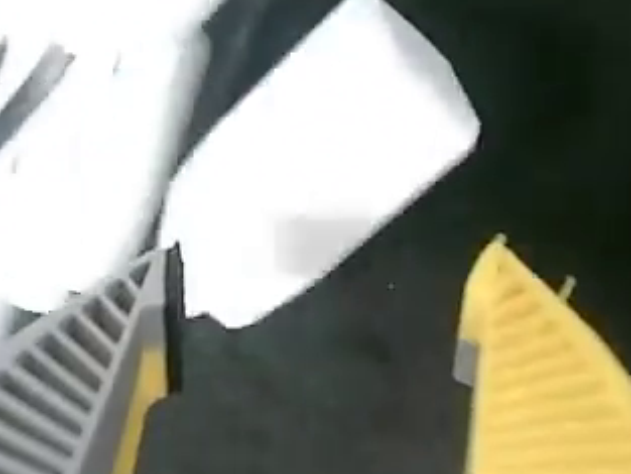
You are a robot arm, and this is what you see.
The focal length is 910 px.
If I'm looking through this camera, how far away is point (x=597, y=31)? I need it in centimeters.
14.8
distance from camera to point (x=303, y=353)? I need it in centimeters.
16.4
Point (x=464, y=29) is how far from the camera? I need it in centimeters.
15.3
Find the distance between point (x=436, y=218) and the camera. I need it in centimeters.
15.6
From the camera's point of view, which is nearer: point (x=539, y=454) or point (x=295, y=315)?
point (x=539, y=454)
Is point (x=230, y=448) less than 8cm from the camera? Return a boolean.
False
Let me check the distance from point (x=597, y=31) to point (x=539, y=454). I need it in centimeters.
7.7
